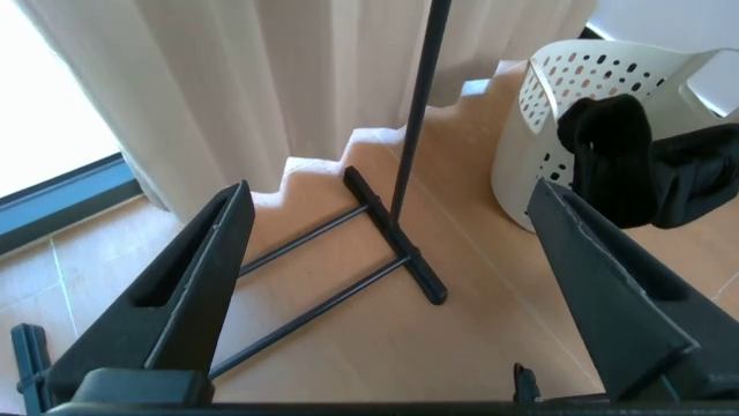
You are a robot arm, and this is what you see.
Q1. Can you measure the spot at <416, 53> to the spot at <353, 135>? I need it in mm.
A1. 299 millimetres

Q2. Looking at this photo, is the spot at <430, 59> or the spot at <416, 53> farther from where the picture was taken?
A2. the spot at <416, 53>

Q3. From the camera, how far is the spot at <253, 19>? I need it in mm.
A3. 640 millimetres

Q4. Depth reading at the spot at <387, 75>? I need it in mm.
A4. 906 millimetres

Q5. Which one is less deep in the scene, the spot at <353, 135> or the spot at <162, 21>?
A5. the spot at <162, 21>

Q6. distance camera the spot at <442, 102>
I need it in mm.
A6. 1091 millimetres

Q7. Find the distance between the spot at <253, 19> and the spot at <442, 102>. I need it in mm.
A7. 612 millimetres

